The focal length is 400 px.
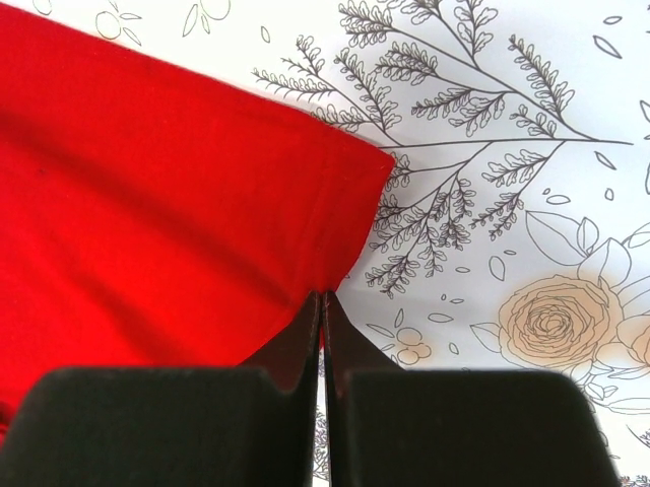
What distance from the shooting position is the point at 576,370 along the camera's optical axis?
14.6cm

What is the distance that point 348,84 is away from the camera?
0.119 m

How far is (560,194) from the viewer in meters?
0.121

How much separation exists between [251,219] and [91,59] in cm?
7.3

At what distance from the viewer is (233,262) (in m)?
0.149

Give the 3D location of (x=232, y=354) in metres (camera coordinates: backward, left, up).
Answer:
(-0.168, 0.039, -0.045)

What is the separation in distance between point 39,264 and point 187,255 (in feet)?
0.234

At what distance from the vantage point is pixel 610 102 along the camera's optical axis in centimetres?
10.9

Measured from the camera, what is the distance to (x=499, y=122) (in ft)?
0.381

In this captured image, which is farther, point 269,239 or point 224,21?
point 269,239

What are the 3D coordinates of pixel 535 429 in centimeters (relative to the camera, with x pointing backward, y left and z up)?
(-3.1, -1.6, -1.4)

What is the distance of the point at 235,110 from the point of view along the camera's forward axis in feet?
0.418

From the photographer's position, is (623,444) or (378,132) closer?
(378,132)

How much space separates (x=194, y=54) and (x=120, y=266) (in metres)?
0.088

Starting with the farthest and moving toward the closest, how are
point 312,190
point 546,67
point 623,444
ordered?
point 623,444
point 312,190
point 546,67

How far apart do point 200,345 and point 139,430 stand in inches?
5.75

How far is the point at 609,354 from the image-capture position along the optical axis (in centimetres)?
14.1
